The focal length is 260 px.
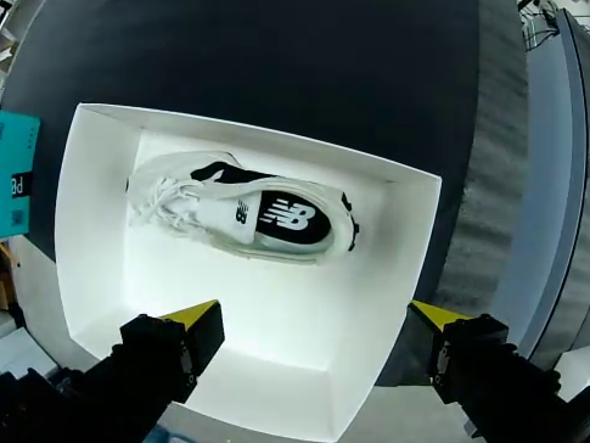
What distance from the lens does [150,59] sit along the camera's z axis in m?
0.315

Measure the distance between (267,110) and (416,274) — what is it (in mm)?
263

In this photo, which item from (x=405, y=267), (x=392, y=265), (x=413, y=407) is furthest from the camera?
(x=413, y=407)

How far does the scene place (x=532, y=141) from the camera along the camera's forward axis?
28.5 centimetres

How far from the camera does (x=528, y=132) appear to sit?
0.283 metres

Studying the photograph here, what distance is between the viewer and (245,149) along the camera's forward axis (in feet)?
1.046

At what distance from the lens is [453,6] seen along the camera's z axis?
0.262 meters

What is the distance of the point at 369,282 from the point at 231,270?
18.0 cm

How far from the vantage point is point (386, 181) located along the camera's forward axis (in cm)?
30.4

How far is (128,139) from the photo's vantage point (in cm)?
30.3

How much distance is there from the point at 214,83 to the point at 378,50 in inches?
9.34

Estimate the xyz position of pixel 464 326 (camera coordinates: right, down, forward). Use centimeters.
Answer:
(6.0, 3.9, 7.3)

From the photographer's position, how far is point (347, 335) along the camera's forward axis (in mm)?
325

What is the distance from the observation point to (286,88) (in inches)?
12.07

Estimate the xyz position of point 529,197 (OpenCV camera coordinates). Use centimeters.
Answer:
(39.5, -3.4, 29.9)

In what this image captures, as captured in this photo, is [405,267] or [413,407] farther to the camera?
[413,407]

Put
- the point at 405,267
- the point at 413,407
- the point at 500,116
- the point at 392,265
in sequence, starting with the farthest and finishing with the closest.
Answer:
the point at 413,407 > the point at 500,116 > the point at 392,265 > the point at 405,267

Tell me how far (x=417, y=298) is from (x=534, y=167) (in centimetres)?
31.3

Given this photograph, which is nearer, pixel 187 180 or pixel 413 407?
pixel 187 180

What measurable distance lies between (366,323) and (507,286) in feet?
0.953

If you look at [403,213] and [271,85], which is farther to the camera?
[271,85]

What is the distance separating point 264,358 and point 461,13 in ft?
2.178

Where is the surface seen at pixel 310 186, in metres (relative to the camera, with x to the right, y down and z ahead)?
(0.015, -0.032, 0.240)
